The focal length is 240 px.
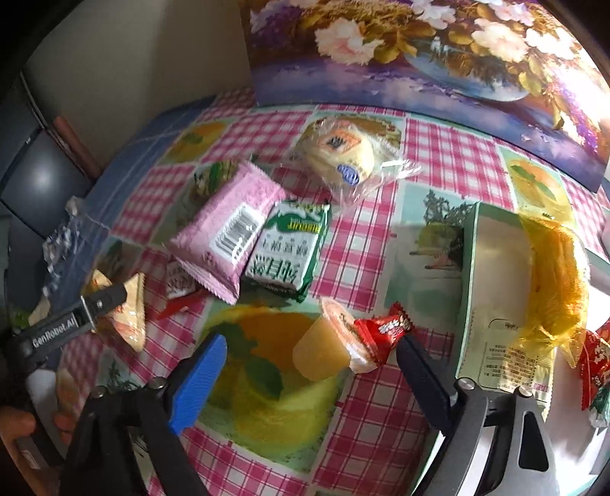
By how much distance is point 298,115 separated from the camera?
0.270m

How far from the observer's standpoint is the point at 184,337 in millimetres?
166

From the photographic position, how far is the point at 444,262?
5.98 inches

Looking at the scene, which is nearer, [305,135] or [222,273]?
[222,273]

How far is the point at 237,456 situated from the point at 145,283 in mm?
184

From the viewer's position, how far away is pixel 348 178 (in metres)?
0.155

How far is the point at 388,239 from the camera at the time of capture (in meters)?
0.169

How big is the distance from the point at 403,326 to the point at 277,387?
8.9cm

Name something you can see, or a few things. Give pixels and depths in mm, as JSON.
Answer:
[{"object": "jelly cup", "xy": [324, 351], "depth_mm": 112}]

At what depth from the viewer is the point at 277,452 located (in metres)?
0.119

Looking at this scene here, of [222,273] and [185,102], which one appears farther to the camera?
[185,102]

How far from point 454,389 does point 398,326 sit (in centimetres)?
6.6

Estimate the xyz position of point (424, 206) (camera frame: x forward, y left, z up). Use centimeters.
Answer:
(17.5, -9.7, 5.2)

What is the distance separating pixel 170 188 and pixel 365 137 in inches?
9.69

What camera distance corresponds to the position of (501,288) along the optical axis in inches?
5.12

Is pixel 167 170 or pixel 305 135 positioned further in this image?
pixel 167 170

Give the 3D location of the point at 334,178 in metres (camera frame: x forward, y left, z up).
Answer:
(0.164, -0.019, 0.066)

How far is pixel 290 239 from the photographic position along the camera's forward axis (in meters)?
0.155
